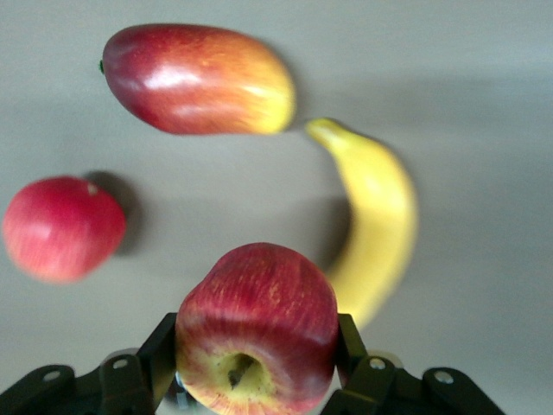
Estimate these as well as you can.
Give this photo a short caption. Gripper holding fruit
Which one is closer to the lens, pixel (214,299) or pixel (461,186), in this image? pixel (214,299)
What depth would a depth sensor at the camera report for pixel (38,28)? 247 mm
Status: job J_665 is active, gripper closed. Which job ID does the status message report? The status message reports job J_665.
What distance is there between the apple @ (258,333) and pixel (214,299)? 21 mm
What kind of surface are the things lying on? They are on a plain, smooth grey surface.
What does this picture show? A black gripper holds a red and yellow apple above a surface where a mango, a banana and a smaller round red fruit are lying.
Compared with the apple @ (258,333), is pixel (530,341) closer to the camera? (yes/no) no
